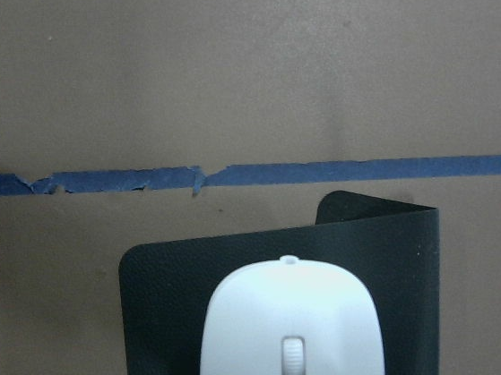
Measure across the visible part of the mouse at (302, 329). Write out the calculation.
Actual span ≈ 5.4 cm
Edge pixels: (203, 329), (379, 329)
Span in the image = 379 - 203 = 176 px
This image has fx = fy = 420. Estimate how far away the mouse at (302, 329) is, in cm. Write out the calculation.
Distance from the camera = focal length × actual span / span in the image = 420 × 5.4 / 176 = 12.9 cm
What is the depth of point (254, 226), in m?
0.194
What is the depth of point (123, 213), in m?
0.190
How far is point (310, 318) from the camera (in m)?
0.121
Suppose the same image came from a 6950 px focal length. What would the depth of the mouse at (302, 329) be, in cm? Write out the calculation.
Distance from the camera = focal length × actual span / span in the image = 6950 × 5.4 / 176 = 213.2 cm
